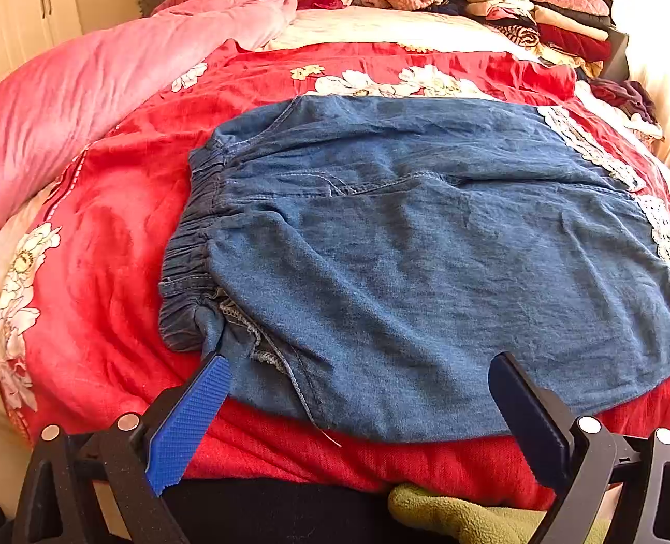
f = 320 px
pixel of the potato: not in frame
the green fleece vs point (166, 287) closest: the green fleece
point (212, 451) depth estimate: 142 mm
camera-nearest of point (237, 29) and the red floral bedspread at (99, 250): the red floral bedspread at (99, 250)
